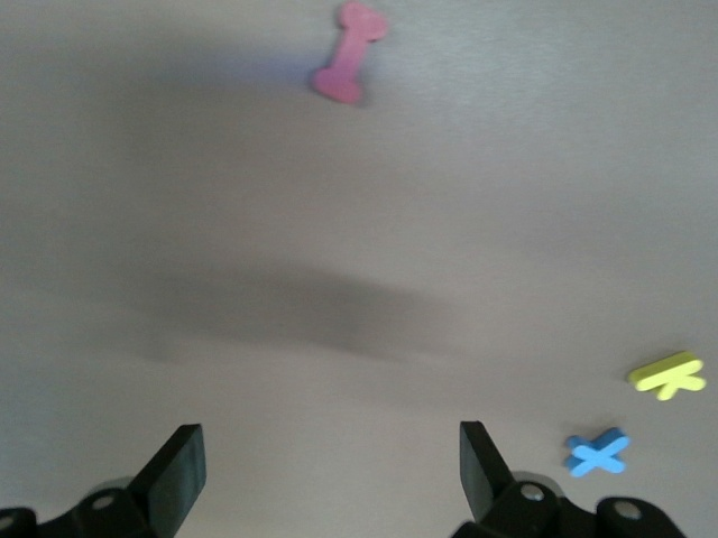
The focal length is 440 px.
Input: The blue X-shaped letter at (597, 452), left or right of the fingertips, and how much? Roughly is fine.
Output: 14 cm to the right
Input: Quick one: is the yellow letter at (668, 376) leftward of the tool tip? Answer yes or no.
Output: no
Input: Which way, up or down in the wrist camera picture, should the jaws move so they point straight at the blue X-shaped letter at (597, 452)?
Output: down
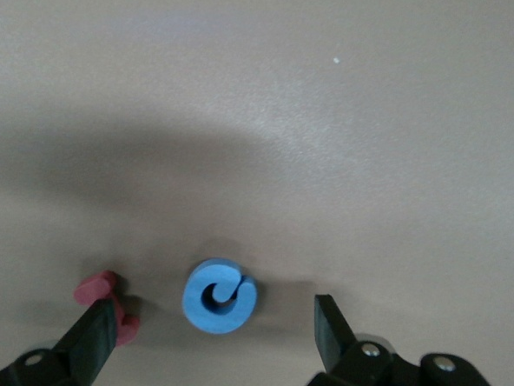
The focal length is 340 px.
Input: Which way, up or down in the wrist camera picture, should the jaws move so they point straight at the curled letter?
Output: up
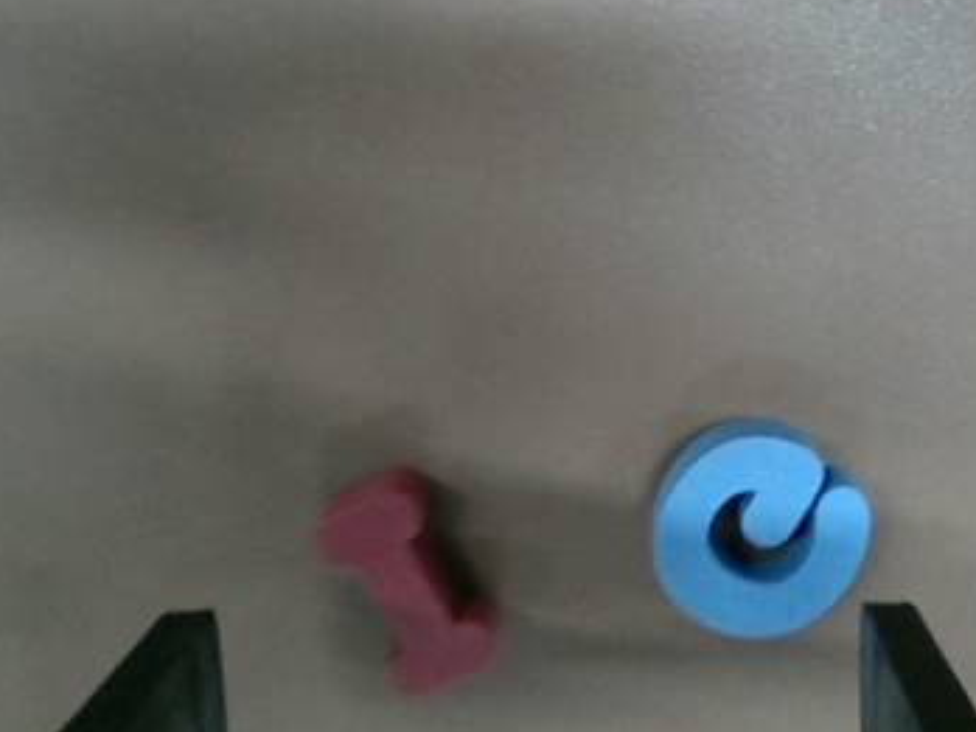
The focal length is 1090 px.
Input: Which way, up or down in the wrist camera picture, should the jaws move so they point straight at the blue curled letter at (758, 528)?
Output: up
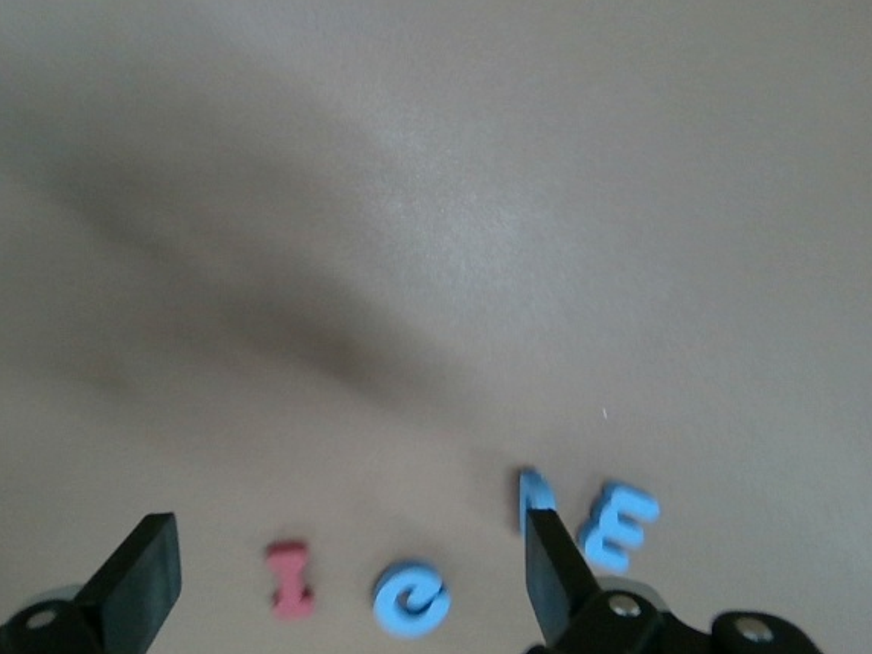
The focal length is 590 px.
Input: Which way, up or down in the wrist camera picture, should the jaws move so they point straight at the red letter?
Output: down
